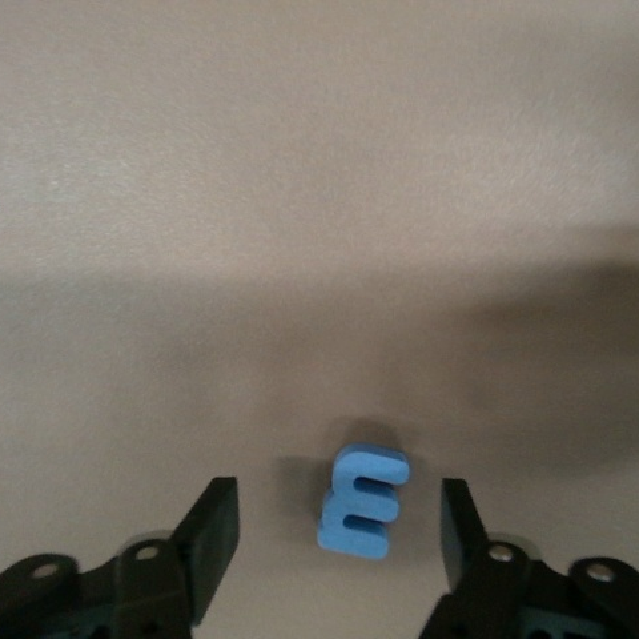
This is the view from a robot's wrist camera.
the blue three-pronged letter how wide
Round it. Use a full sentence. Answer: The blue three-pronged letter measures 1 inch across.
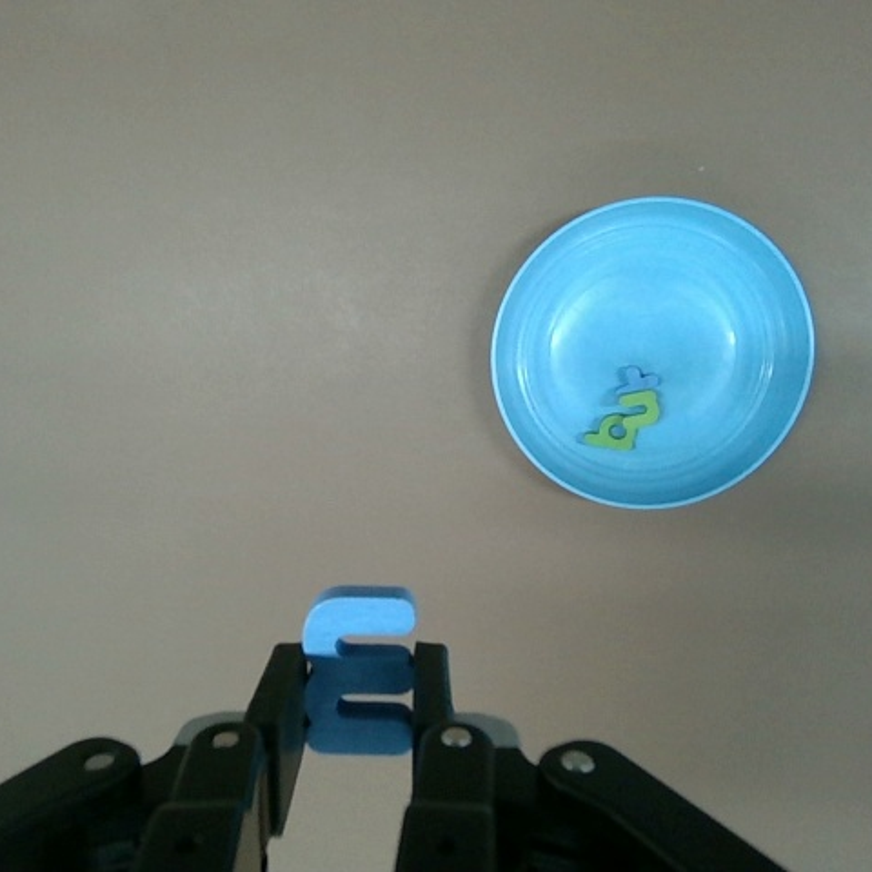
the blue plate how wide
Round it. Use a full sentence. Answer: The blue plate measures 8 inches across.
